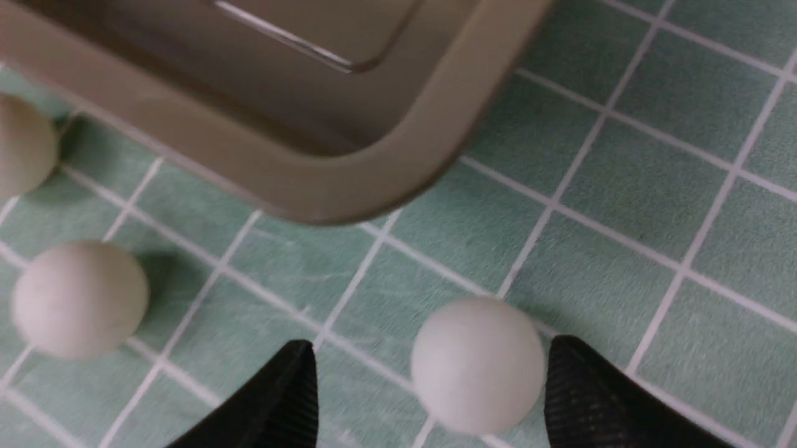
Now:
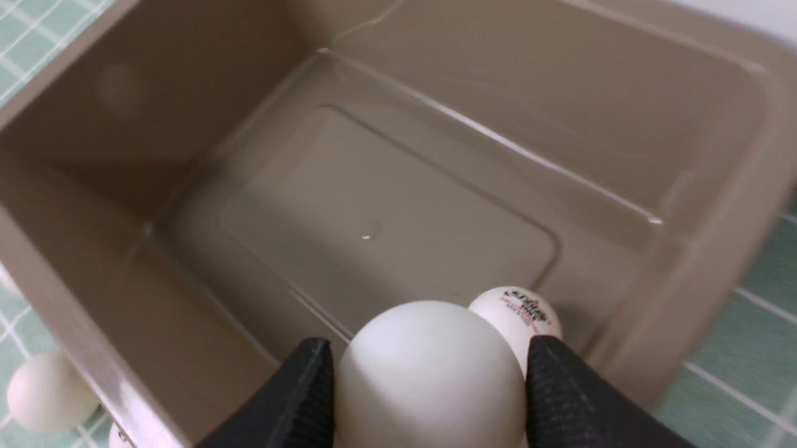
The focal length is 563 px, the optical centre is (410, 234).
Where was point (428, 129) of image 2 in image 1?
out of view
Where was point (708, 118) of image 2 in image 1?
out of view
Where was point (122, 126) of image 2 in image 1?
out of view
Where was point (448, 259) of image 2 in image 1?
out of view
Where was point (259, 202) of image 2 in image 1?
out of view
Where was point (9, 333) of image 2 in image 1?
out of view
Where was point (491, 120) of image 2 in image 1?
out of view
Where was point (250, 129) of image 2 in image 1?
out of view
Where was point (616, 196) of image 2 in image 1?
out of view
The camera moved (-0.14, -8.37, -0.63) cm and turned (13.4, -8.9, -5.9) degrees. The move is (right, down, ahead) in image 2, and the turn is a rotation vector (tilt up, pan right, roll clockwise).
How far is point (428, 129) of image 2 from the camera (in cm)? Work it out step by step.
In image 1: out of view, so can't triangulate
Depth by eye ≈ 31.7 cm
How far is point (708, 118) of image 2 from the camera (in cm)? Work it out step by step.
In image 1: out of view, so can't triangulate
Depth by eye ≈ 20.6 cm
